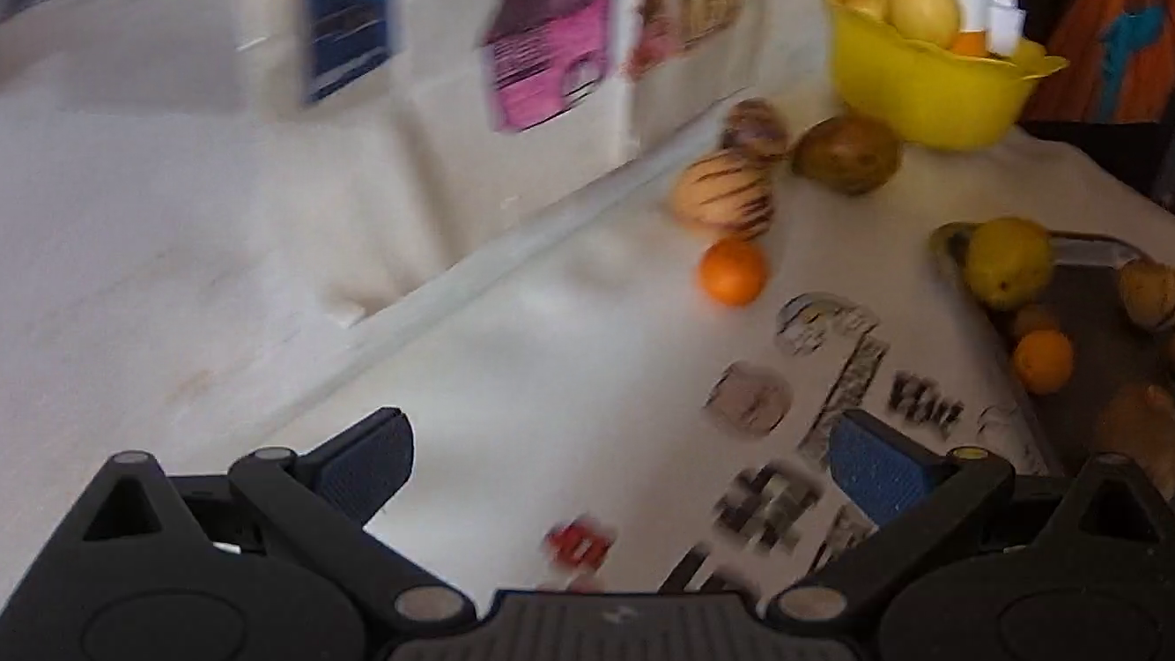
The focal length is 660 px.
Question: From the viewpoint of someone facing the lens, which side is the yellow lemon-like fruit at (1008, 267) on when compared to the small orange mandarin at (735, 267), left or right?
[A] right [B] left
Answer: [B] left

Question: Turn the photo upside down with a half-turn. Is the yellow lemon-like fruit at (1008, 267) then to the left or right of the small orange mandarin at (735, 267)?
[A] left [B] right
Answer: [A] left

